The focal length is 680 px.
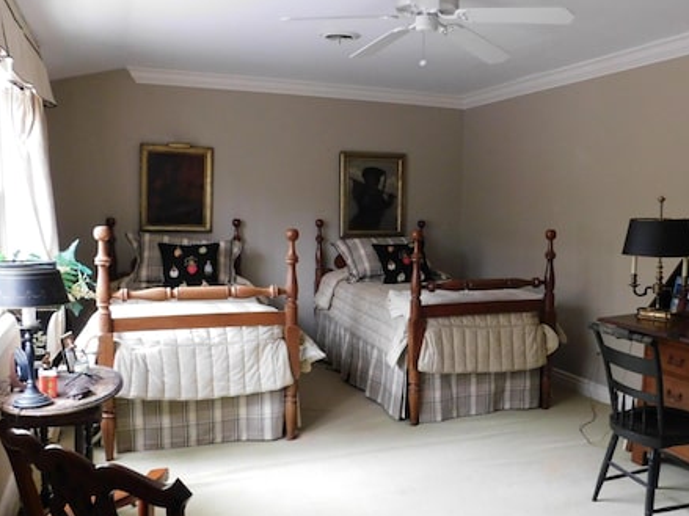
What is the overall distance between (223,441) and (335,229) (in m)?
2.65

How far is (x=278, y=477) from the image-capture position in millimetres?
3478

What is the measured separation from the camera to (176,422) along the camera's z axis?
3.90 m

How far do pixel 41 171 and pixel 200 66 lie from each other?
5.44 ft

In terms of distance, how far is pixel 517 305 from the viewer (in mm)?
4401

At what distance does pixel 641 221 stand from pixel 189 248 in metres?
3.43

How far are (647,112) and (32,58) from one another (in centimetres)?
366

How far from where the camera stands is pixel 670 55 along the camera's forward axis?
416 cm

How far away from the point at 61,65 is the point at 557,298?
3.99 metres

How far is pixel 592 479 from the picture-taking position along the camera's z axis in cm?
338

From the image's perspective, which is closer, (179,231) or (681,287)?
(681,287)

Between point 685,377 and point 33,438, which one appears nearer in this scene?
point 33,438

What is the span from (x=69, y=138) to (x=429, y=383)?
336 centimetres

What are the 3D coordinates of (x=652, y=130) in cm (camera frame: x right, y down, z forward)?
(200, -82, 432)

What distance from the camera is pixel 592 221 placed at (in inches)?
190

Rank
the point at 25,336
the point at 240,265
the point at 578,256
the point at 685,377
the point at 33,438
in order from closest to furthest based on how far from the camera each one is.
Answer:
the point at 33,438, the point at 25,336, the point at 685,377, the point at 578,256, the point at 240,265

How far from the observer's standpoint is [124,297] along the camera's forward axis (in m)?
3.83

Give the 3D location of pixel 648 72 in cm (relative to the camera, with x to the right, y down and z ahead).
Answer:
(198, -120, 435)

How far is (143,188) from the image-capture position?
18.4 ft

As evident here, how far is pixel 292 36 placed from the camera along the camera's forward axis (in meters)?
4.31

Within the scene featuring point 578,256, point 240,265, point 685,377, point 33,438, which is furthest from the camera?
point 240,265

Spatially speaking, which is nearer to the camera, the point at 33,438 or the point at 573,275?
the point at 33,438

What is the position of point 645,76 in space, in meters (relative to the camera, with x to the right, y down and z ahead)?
(1.97, -1.19, 4.38)
